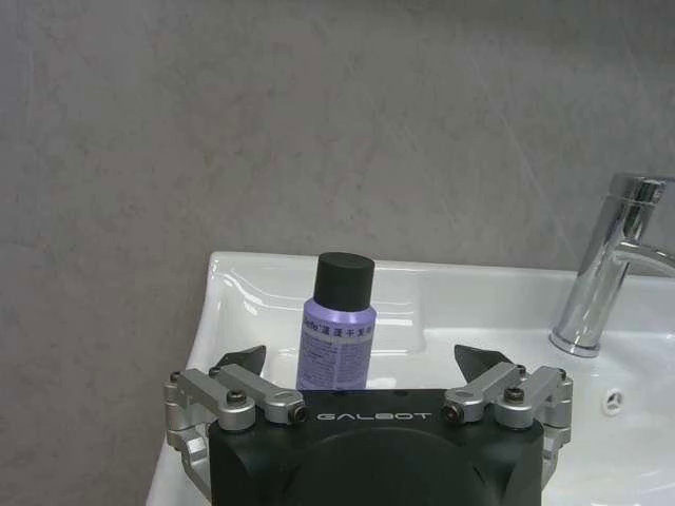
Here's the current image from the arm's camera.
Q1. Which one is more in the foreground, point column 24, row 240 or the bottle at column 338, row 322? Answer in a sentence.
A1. In the comparison between point column 24, row 240 and the bottle at column 338, row 322, the closer to the camera is the bottle at column 338, row 322.

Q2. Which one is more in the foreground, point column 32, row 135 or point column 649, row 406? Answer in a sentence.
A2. In the comparison between point column 32, row 135 and point column 649, row 406, the closer to the camera is point column 32, row 135.

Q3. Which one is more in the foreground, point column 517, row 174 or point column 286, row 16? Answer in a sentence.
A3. In the comparison between point column 517, row 174 and point column 286, row 16, the closer to the camera is point column 286, row 16.

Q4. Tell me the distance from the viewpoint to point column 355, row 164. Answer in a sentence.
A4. Along the camera's viewing axis, point column 355, row 164 is 16.2 in out.

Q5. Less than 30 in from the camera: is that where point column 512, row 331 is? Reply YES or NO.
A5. YES

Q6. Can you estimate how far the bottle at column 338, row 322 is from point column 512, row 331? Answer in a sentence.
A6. A straight line from point column 512, row 331 to the bottle at column 338, row 322 would be 12.3 in long.

